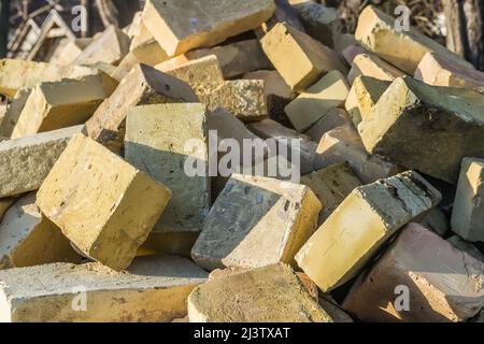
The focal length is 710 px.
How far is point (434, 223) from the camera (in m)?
3.09
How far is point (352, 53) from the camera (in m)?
4.40
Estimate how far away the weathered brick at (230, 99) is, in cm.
373.4
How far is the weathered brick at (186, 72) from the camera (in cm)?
393.9
